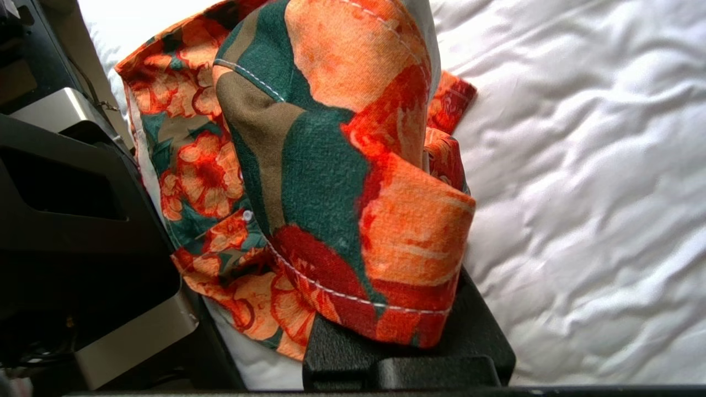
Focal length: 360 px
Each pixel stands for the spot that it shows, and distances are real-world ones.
How far is the point at (139, 108) to the point at (599, 327)? Reply in plain English.
Answer: Best guess: 60.5 cm.
From where this photo was taken, how far away is the point at (543, 86)? Reply in plain English.
Answer: Approximately 37.4 cm.
What's the 3D distance the point at (211, 296) to the point at (543, 86)? Reply in plain English.
Answer: Around 45.9 cm, point to point.
Compute the norm of the vector from the point at (449, 73) to the point at (533, 311). Reply in plain English.
Answer: Straight line: 27.0 cm.
The point at (533, 311) or the point at (139, 108), farther from camera? Reply in plain English.
Answer: The point at (139, 108) is further away.
what's the gap in depth from the point at (599, 327) to the point at (211, 296)
Reply in plain English.
Answer: About 9.2 cm further away.
